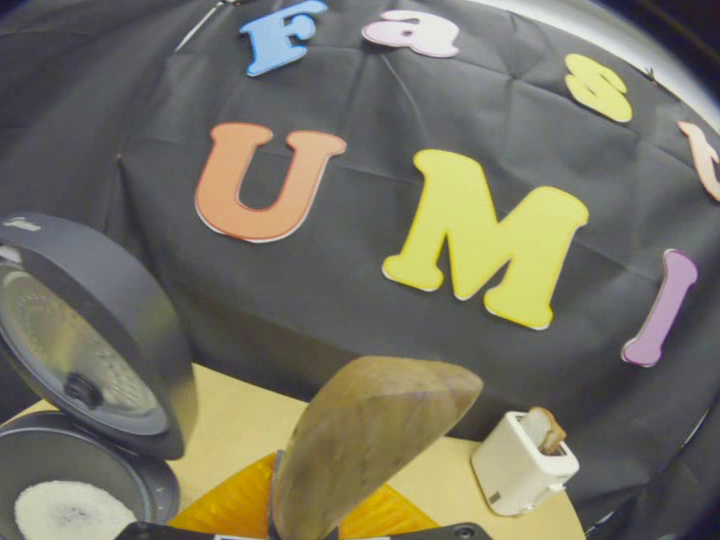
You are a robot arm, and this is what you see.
Prompt: Judge whether the surface at (512, 429) lies more than 20 centimetres away from the camera. Yes or no?
Response: Yes

Prompt: Looking at this photo, what's the depth of the surface at (393, 93) in centimeters?
Response: Approx. 65.8 centimetres

Prompt: Kindly provide the distance between the surface at (512, 429) and the surface at (357, 175). I need it in centimeters.
Response: Approx. 65.0 centimetres

Prompt: what is distance between the surface at (393, 93) and the surface at (421, 105)
I need it in centimeters.
Response: Approx. 7.4 centimetres

Prompt: What depth does the camera see the surface at (421, 105) at in centimeters?
Response: Approx. 64.1 centimetres

